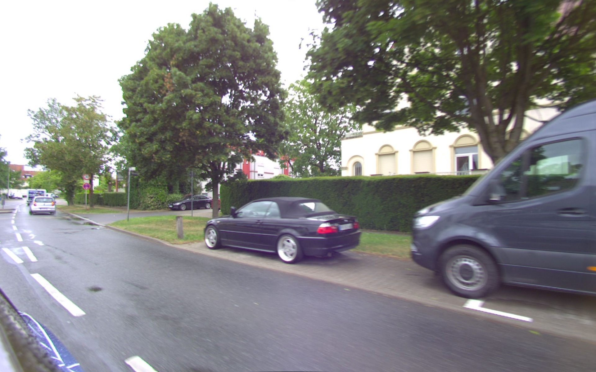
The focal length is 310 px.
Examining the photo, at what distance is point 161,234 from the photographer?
1033 centimetres

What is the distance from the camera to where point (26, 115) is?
109 ft

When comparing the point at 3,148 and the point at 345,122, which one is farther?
the point at 3,148

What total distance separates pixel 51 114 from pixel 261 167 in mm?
26795

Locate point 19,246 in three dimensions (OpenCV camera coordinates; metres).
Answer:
(-7.50, 1.65, 8.48)

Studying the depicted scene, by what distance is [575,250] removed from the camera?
3517mm

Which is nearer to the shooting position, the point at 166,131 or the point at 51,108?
the point at 166,131

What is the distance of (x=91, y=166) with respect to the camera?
95.3ft

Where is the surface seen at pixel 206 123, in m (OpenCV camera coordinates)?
(-3.37, -2.33, 12.00)

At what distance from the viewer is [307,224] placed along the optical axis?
6.26 metres

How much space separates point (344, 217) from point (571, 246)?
3.57 m

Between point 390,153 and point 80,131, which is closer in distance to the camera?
point 390,153

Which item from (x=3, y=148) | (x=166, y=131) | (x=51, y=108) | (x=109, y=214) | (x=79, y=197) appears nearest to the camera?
(x=166, y=131)

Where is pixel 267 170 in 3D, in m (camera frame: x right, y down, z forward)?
(-4.15, -2.25, 49.48)

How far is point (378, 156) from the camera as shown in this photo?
21.9m

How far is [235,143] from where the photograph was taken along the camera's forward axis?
1675 centimetres

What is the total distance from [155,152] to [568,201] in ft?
41.8

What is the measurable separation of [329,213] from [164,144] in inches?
342

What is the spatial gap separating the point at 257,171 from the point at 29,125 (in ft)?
89.1

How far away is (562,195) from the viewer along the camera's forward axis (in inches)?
142

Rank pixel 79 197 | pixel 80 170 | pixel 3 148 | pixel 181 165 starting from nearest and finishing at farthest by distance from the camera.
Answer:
pixel 181 165 < pixel 80 170 < pixel 79 197 < pixel 3 148

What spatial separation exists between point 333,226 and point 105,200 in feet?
129

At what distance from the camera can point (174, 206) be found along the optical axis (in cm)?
2871
